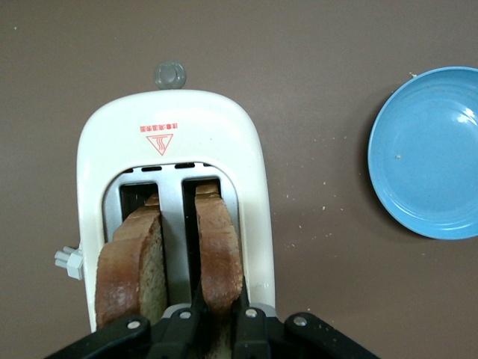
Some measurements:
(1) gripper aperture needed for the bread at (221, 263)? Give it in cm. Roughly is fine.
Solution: Around 2 cm
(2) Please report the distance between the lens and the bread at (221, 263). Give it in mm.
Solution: Around 127 mm
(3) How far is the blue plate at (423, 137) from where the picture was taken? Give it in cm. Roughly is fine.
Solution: Around 35 cm
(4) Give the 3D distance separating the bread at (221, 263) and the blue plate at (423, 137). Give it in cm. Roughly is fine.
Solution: Around 33 cm
